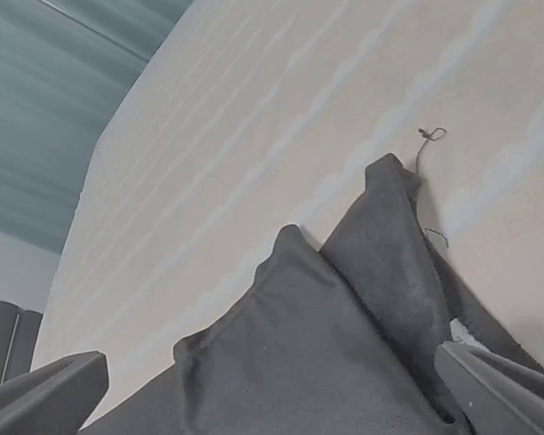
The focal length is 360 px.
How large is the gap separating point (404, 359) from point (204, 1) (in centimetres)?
98.7

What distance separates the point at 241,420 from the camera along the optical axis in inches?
8.17

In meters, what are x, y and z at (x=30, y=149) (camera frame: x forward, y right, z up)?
(1.684, -1.299, 0.337)

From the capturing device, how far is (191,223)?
0.370 m

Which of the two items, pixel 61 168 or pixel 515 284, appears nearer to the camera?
pixel 515 284

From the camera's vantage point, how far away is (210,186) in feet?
1.202

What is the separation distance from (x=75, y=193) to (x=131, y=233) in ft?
5.689

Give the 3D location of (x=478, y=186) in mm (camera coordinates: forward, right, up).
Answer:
(152, 95, 12)

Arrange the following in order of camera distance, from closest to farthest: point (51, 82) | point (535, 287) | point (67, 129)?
point (535, 287) → point (51, 82) → point (67, 129)

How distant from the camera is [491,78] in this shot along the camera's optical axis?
0.525 feet

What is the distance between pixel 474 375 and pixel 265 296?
0.166m

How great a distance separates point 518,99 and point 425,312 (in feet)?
0.357

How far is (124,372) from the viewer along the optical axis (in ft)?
1.217

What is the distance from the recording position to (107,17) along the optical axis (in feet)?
4.156

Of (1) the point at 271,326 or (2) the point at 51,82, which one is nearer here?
(1) the point at 271,326

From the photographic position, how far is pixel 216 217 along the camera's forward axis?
331 mm

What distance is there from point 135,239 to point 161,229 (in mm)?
90

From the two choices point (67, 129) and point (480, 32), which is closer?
point (480, 32)

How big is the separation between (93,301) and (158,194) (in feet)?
0.785

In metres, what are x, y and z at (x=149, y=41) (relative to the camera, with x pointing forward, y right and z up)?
(1.379, -0.529, 0.747)

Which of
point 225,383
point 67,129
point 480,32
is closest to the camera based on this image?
point 480,32

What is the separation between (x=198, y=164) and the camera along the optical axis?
41.4 cm

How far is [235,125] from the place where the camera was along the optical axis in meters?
0.373
